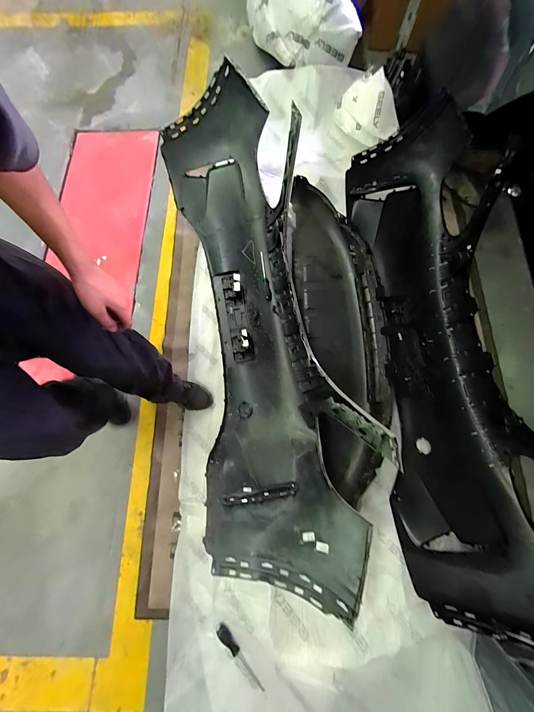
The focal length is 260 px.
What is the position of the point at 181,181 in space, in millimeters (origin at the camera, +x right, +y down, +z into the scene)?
(-434, -906, 1315)

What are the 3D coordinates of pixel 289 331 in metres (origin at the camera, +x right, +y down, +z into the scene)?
(0.113, -0.125, 1.215)

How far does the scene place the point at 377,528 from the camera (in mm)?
1032

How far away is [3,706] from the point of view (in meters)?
1.07

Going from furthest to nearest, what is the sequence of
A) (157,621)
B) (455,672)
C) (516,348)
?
(516,348) > (157,621) > (455,672)

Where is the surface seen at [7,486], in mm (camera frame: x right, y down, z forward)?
(-1121, 560, 1223)

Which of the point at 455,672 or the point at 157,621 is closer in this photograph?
the point at 455,672

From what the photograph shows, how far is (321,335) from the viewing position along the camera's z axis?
4.072ft

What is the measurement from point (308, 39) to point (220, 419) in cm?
213.8

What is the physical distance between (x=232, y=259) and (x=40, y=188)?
3.380ft

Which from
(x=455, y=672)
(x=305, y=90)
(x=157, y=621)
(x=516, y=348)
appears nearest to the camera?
(x=455, y=672)

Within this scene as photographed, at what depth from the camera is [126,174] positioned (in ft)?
5.26

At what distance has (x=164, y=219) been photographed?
57.84 inches

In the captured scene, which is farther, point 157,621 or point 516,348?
point 516,348

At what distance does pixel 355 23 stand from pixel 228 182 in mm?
1133

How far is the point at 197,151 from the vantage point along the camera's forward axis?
4.146 feet

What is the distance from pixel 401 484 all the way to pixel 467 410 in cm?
45.7

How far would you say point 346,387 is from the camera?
1158 millimetres

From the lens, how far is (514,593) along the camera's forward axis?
81.6 centimetres

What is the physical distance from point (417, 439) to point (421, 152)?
4.486ft

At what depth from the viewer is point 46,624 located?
3.779 feet

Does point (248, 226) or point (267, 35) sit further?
point (267, 35)

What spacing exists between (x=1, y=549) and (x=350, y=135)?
269.9 cm
